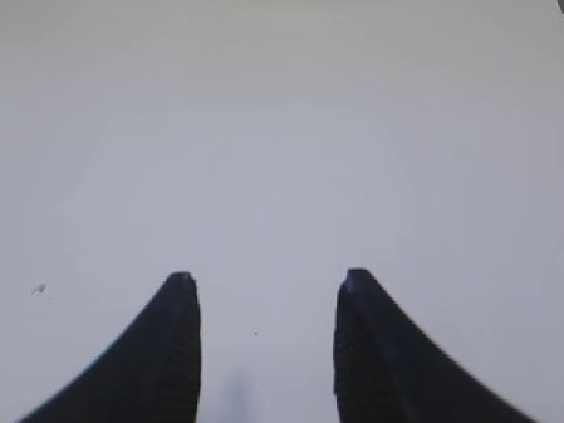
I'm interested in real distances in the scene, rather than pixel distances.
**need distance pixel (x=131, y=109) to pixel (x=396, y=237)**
20.8 centimeters

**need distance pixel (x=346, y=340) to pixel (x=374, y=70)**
39.7 centimeters

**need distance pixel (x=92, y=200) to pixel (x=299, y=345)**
16.1 centimeters

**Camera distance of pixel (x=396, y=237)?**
38.9 centimeters

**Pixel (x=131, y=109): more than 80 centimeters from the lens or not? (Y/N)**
N

